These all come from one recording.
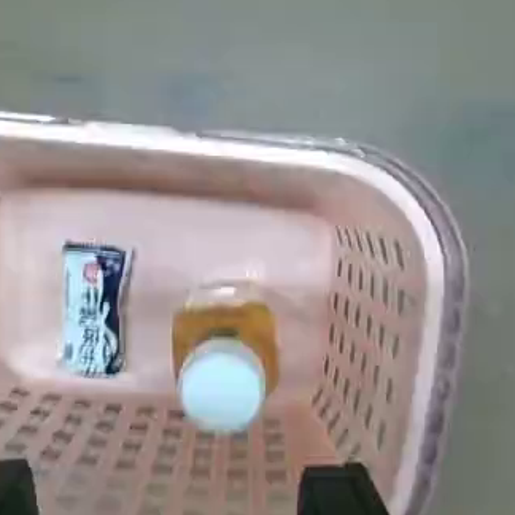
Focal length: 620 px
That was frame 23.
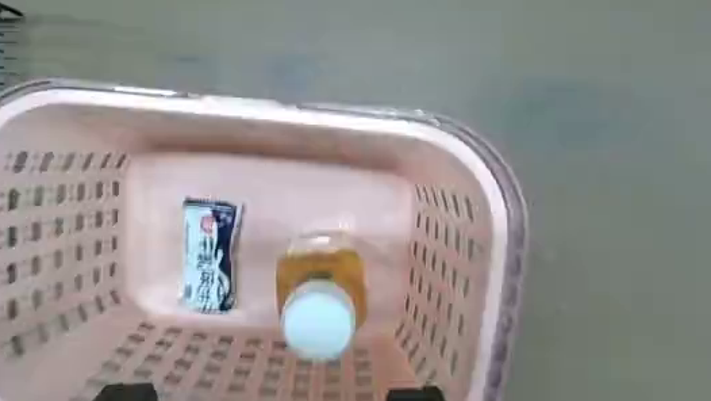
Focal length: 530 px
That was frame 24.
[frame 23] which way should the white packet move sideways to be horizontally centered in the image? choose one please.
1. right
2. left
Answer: 1. right
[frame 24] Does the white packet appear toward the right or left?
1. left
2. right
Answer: 1. left
